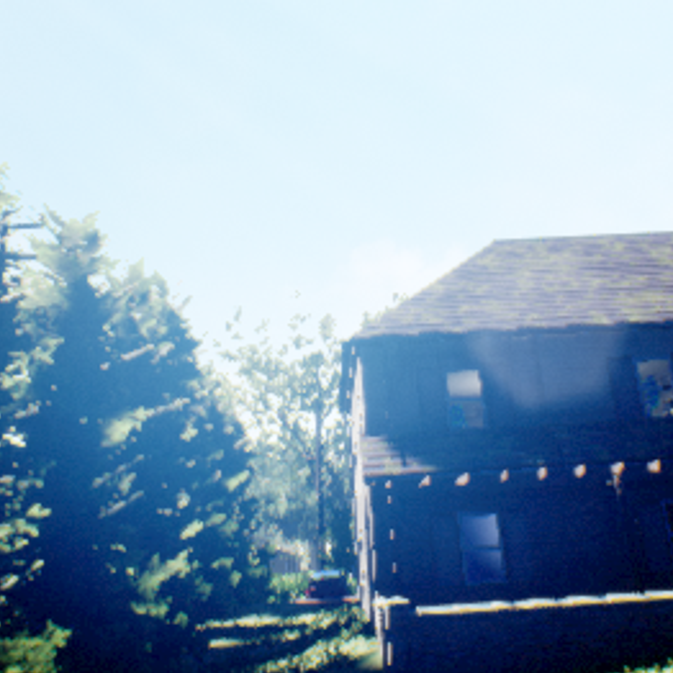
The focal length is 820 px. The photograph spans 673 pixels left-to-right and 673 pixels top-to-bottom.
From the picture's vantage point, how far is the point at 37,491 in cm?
1625

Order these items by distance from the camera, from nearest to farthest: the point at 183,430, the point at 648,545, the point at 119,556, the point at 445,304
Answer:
the point at 119,556
the point at 648,545
the point at 445,304
the point at 183,430

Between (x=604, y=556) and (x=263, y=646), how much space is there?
10.5m

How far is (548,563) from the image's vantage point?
20.8m

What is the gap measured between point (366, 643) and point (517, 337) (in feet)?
26.8

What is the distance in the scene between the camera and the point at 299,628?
28.8 metres

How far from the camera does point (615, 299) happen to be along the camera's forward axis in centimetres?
2324

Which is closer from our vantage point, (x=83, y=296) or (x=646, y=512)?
(x=83, y=296)

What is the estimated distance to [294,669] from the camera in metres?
19.9

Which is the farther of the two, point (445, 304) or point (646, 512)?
point (445, 304)

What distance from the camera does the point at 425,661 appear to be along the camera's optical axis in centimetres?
1548

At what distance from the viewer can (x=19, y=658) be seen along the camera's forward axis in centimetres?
1181

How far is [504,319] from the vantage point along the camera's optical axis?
73.1 ft

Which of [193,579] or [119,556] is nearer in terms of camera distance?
[119,556]

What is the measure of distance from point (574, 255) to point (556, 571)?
10.3m

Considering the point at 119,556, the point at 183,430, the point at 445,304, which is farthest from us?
the point at 183,430

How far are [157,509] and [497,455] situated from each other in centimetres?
906

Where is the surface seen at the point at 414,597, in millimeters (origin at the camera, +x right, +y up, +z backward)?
(1854, -5826, -20592)

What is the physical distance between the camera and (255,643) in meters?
26.8

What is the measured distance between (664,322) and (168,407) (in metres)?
14.0

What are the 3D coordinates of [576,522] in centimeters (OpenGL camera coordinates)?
(584, -428, -2099)

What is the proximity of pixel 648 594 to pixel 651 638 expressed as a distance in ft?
2.27

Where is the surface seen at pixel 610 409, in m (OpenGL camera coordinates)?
(7.02, -1.68, -21.63)
